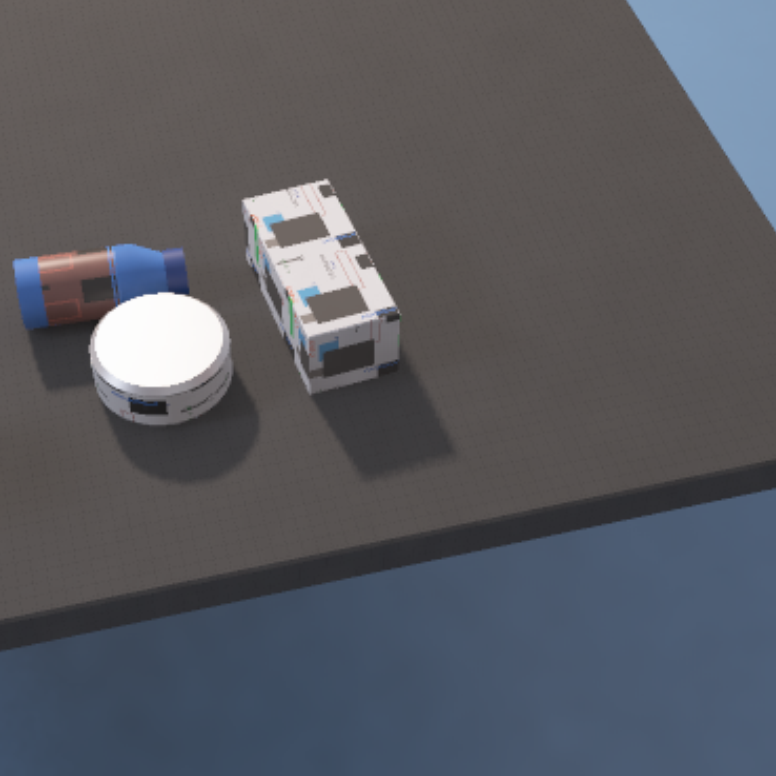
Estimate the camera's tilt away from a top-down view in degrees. About 41 deg
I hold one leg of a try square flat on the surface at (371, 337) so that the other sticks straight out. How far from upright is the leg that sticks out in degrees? About 90 deg
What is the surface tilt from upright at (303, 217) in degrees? About 90 deg
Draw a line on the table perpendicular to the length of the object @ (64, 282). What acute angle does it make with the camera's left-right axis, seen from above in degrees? About 75 deg
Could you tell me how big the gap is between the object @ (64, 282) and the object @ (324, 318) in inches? About 1.7 in
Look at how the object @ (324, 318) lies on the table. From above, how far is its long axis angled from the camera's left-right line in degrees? About 69 deg
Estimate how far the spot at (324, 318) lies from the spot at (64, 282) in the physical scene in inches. About 6.6 in
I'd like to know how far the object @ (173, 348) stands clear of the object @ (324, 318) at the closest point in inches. About 1.5 in
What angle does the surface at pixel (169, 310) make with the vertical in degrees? About 90 deg
